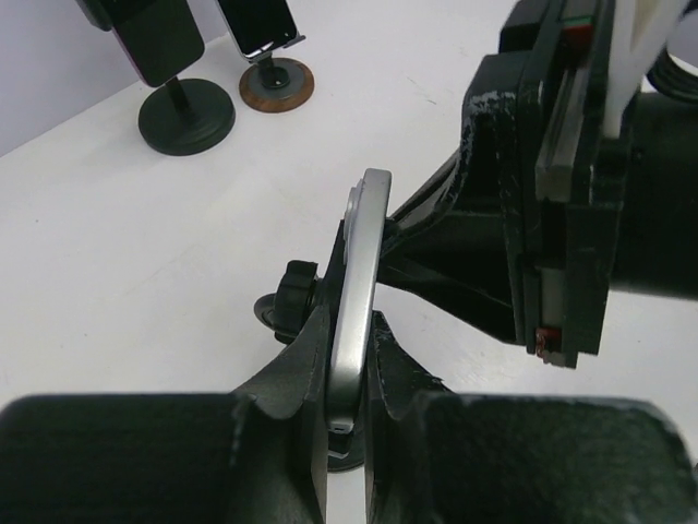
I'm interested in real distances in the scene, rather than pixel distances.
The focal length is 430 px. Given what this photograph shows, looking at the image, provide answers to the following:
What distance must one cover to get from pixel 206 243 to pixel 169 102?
0.629ft

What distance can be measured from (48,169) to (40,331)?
193mm

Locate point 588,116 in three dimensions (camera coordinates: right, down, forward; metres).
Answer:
(0.051, -0.033, 0.091)

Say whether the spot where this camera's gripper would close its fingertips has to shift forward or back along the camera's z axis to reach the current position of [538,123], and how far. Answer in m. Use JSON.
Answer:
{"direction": "back", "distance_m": 0.052}

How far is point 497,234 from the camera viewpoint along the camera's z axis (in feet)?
0.457

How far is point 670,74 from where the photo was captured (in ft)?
0.302

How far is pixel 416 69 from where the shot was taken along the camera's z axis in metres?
0.524

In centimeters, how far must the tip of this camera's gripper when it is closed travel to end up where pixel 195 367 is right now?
27.1

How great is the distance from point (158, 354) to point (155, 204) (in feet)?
0.534

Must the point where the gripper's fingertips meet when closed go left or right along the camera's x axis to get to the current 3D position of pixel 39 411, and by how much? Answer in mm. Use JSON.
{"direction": "left", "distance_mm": 23}

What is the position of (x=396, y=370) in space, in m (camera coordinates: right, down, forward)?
(0.009, 0.021, 0.090)

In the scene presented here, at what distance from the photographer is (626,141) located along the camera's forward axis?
0.288ft

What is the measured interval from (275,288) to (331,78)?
282 millimetres

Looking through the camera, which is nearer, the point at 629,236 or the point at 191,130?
the point at 629,236

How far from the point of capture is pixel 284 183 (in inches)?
17.92

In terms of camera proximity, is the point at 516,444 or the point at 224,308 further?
the point at 224,308

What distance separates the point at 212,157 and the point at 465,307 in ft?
1.276

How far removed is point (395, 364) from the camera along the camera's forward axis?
9.4 cm

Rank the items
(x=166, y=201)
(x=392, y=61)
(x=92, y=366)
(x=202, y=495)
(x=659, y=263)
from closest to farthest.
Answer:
(x=202, y=495) < (x=659, y=263) < (x=92, y=366) < (x=166, y=201) < (x=392, y=61)

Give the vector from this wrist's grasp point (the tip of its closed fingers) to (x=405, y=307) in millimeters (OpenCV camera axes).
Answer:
(51, 18, 243)

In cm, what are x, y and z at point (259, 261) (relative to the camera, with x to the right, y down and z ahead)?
(-9.0, -0.7, 41.6)

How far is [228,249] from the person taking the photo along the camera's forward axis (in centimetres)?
42.3

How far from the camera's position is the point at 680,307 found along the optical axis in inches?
15.14

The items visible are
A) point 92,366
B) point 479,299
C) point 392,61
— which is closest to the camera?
point 479,299

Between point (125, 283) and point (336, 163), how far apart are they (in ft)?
0.804

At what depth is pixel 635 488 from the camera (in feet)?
0.097

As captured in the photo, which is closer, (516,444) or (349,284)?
(516,444)
